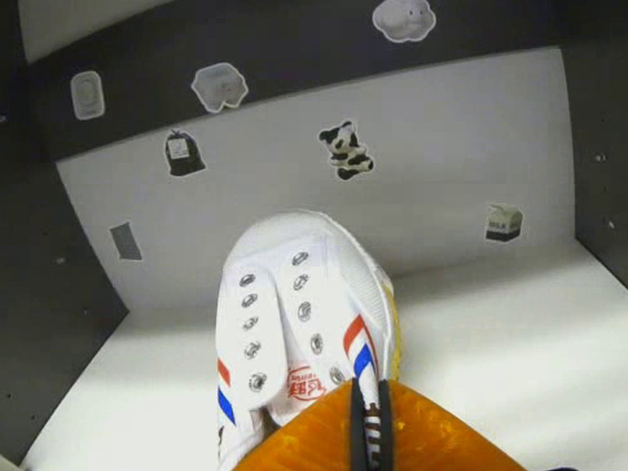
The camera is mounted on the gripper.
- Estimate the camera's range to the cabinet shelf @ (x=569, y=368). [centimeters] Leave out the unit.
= 9.4
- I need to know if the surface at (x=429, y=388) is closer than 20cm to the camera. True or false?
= true
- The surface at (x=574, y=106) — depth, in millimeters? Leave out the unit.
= 116
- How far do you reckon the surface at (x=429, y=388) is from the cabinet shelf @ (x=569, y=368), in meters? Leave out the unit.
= 0.040
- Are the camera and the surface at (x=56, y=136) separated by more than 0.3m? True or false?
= false
